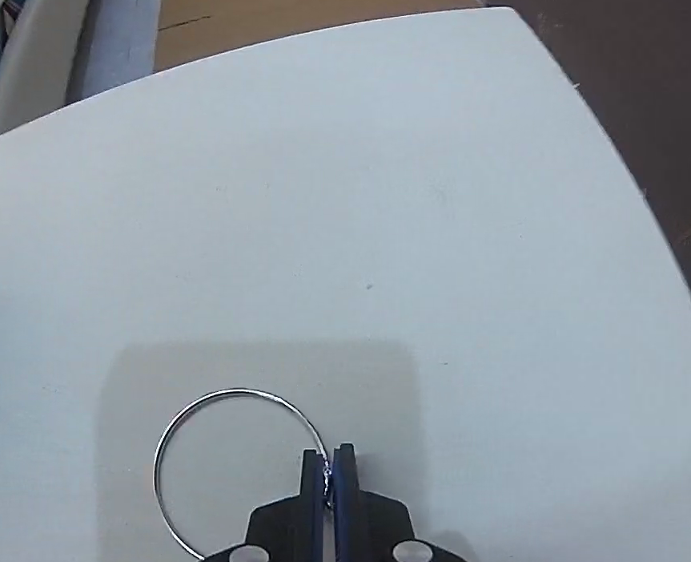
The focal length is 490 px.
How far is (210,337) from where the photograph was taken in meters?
0.141

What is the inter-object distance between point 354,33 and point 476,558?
20.0 cm

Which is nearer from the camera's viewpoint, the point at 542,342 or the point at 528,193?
the point at 542,342

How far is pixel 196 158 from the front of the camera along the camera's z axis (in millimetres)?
170

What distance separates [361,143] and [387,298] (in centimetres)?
5.9

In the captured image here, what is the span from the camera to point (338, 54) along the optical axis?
0.190 metres

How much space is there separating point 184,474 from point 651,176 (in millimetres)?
670

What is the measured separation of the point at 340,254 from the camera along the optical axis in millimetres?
150

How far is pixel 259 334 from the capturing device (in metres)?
0.141

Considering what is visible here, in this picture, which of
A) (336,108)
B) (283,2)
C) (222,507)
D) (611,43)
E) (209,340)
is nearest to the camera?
(222,507)

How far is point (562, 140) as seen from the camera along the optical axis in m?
0.165

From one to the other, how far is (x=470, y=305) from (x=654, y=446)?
7.1 cm

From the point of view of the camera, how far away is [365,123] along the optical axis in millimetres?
172

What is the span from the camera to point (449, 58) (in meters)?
0.186

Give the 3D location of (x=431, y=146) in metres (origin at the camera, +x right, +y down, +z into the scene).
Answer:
(0.030, -0.047, 0.166)

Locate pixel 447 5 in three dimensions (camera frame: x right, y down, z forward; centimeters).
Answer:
(21.8, -58.4, 90.6)

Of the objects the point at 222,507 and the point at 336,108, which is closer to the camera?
the point at 222,507
